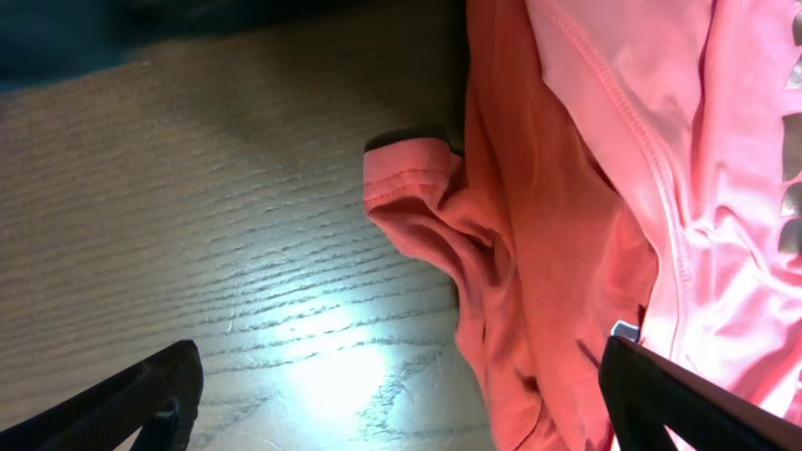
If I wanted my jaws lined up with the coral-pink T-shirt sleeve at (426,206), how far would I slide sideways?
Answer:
That's 0.011m right.
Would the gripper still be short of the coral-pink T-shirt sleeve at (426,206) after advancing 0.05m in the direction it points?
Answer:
Yes
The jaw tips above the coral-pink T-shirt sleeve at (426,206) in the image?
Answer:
No.
